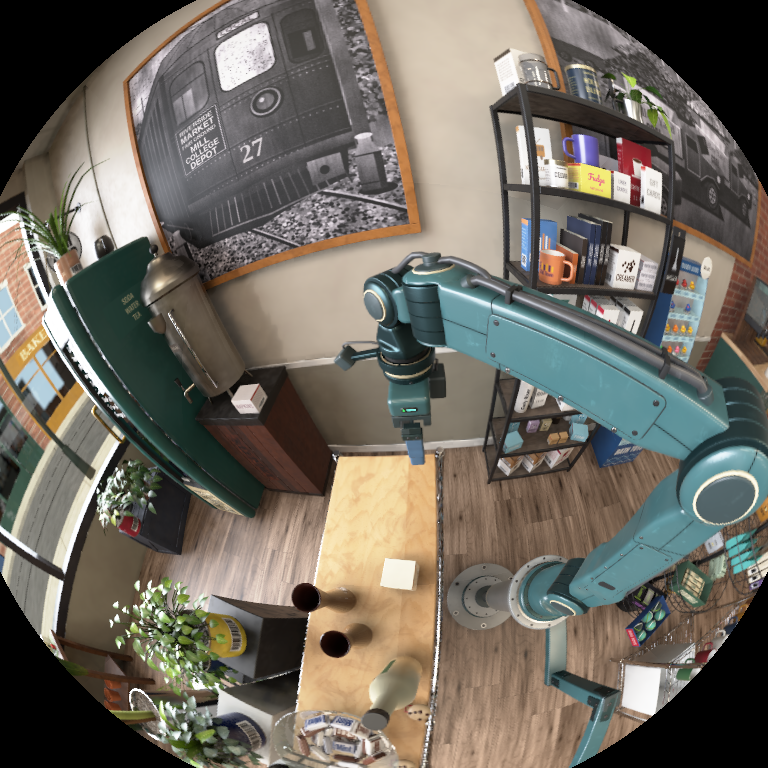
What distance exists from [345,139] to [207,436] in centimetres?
153.8

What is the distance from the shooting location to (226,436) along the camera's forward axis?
1192 millimetres

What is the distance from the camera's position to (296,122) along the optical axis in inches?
20.24

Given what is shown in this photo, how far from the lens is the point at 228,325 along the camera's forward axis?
1.145 m

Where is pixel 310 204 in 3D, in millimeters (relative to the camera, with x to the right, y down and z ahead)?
(-264, -645, 743)

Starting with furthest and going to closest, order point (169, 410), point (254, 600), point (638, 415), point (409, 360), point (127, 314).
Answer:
point (254, 600) > point (169, 410) > point (127, 314) > point (409, 360) > point (638, 415)

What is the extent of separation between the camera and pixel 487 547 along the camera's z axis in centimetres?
114.6

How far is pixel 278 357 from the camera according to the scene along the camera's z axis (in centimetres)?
127.1

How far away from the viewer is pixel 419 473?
0.652m

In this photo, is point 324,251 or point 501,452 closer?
point 324,251

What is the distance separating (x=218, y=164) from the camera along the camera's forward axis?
0.589 metres

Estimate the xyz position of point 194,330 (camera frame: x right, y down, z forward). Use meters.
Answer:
(-0.780, -0.220, 0.845)

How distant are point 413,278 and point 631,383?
16.2cm

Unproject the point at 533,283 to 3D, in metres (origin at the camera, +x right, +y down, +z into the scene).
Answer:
(0.420, -0.282, 0.601)

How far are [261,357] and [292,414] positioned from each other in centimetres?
35.4

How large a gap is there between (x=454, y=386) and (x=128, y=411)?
62.80 inches

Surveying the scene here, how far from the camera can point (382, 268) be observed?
923 mm

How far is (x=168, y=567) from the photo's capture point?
3.807 feet

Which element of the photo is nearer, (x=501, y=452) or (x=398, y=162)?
(x=398, y=162)

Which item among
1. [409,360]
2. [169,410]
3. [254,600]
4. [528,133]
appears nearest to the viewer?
[409,360]

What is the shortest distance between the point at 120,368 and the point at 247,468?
1005 mm

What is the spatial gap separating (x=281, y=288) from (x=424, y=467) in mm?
909

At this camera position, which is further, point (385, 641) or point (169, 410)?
point (169, 410)
